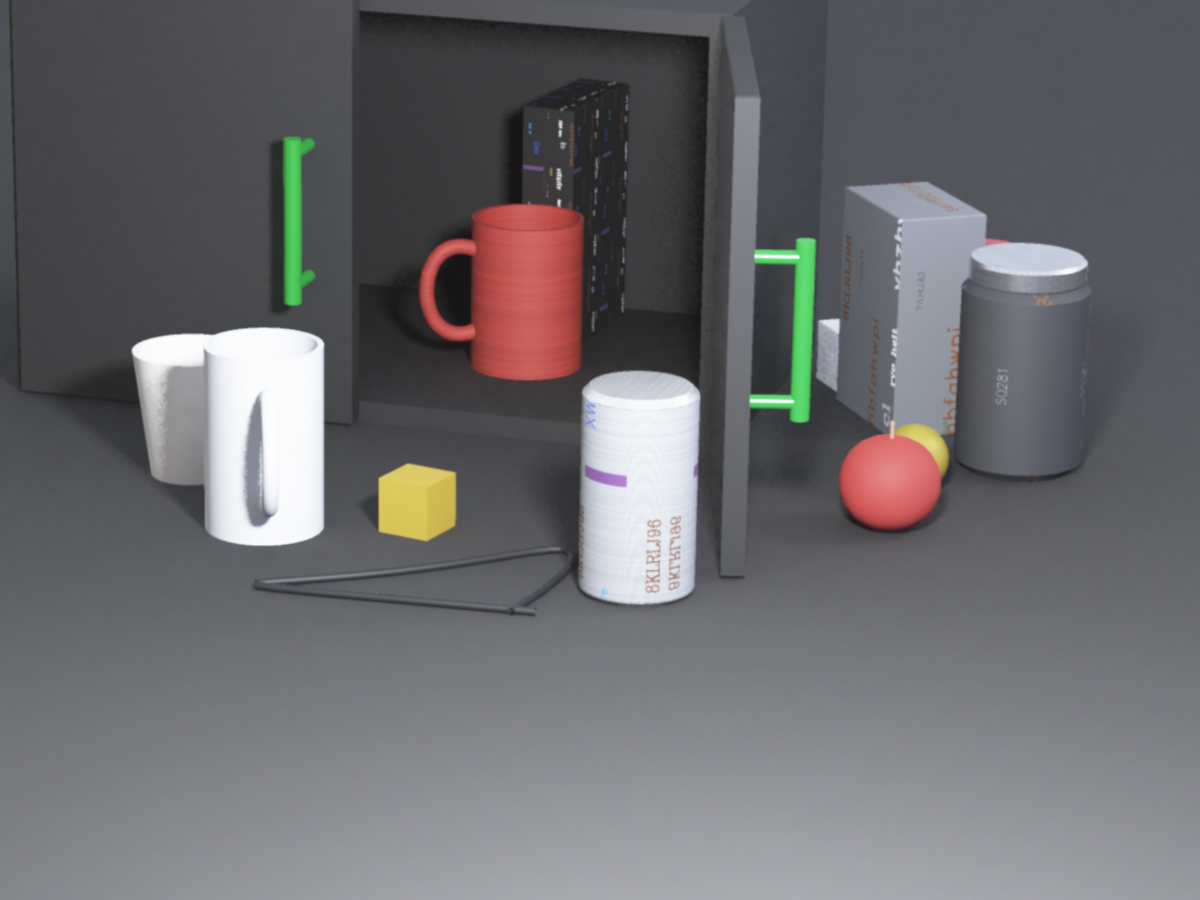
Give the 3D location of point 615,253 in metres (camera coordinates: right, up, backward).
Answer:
(0.011, 0.136, -2.676)

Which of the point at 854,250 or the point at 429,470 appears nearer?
the point at 429,470

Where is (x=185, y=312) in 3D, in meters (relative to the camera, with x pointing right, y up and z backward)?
(-0.268, 0.089, -2.497)

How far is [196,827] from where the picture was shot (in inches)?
73.44

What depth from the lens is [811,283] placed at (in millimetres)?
2195

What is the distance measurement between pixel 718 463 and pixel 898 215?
0.27 meters

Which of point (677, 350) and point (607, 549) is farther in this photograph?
point (677, 350)

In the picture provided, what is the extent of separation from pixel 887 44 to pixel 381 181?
3.500 feet

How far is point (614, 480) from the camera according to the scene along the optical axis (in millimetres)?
2151

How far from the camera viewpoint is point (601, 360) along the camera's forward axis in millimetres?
2599

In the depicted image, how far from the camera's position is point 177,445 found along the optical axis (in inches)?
92.89

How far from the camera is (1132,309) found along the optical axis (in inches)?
110.41

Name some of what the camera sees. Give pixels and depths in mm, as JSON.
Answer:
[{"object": "mug", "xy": [517, 291], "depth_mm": 2534}]

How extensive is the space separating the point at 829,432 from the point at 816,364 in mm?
157

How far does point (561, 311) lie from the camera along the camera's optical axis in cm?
254.6

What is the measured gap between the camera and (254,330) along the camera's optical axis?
7.529ft

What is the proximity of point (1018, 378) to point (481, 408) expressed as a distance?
1.150 feet
